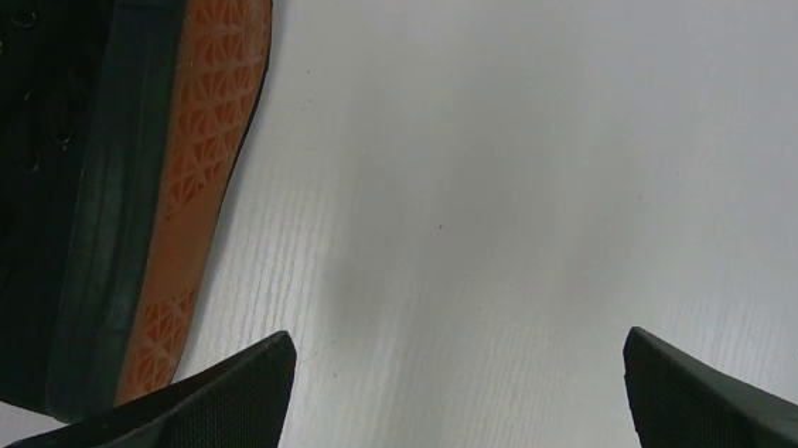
- In the camera's view, shifting the gripper which way, left or right, would widen the sideways gap to the black shoe located at [136, 30]?
a: left b: right
- b
- Suppose the image is mirrored so that its left and right trade places. Is the black shoe located at [136, 30] then on the left or right side?
a: right b: left
- a
